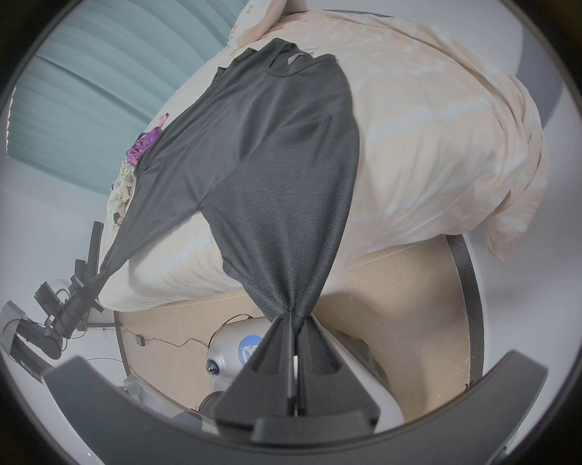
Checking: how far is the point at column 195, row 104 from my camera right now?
29.7 cm

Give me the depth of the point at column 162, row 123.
48.6 cm

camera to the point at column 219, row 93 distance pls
24.9 cm

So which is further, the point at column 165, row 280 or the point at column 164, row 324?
The point at column 164, row 324

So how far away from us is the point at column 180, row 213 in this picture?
20.1 cm

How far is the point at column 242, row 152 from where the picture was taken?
16.2 cm

